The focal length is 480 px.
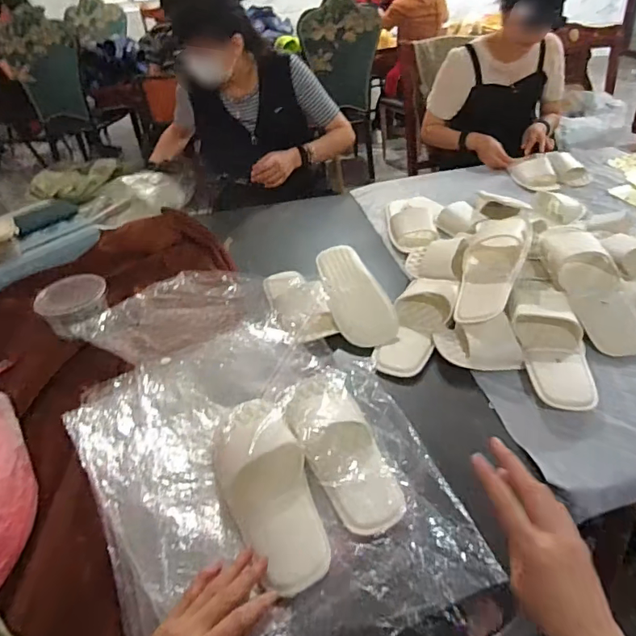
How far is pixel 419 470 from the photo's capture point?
1.977 feet

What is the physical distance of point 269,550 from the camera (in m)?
0.574

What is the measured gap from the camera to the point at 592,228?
3.087ft

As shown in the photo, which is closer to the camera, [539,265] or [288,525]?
[288,525]

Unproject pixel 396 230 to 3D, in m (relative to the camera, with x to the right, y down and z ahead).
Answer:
(0.179, -0.201, 1.043)

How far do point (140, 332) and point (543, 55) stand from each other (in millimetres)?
1296

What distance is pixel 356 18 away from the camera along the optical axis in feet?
6.407

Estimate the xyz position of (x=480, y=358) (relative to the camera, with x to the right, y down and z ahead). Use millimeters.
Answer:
(250, 57, 732)

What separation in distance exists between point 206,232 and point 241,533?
27.38 inches

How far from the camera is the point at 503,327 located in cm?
73.4

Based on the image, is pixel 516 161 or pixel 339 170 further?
pixel 339 170

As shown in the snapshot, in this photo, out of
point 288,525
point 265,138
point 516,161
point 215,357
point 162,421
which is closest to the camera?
point 288,525

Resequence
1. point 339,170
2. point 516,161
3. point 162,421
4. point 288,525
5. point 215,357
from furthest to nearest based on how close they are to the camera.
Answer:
point 339,170
point 516,161
point 215,357
point 162,421
point 288,525

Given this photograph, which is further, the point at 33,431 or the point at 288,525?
the point at 33,431

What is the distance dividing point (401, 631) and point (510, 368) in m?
0.380

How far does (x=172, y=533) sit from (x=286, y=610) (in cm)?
15.3

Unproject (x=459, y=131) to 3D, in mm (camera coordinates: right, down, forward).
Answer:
(422, -554, 1326)

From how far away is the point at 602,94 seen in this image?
1.555 meters

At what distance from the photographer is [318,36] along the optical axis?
2.013m

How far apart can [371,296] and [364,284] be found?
0.095 ft

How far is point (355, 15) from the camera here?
1.940 meters

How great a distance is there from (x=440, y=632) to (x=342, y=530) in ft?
0.452

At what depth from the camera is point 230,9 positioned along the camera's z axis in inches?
44.60
